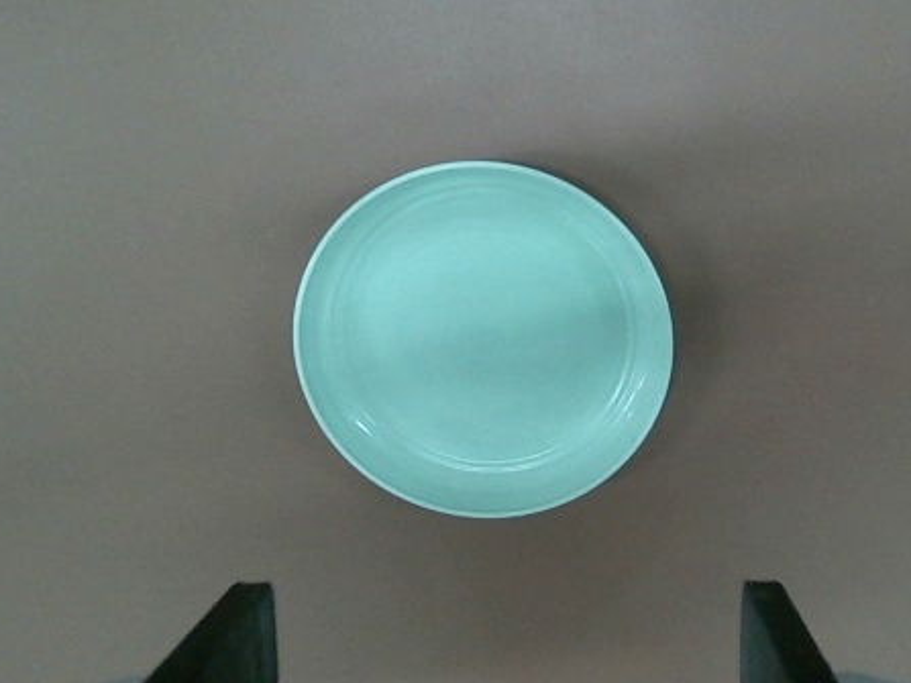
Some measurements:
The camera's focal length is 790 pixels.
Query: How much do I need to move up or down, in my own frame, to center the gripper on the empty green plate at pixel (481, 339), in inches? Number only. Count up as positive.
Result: +0.7
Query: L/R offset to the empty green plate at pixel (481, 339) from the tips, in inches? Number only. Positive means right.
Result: -1.3
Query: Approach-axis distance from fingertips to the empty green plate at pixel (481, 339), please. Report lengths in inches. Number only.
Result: 10.7
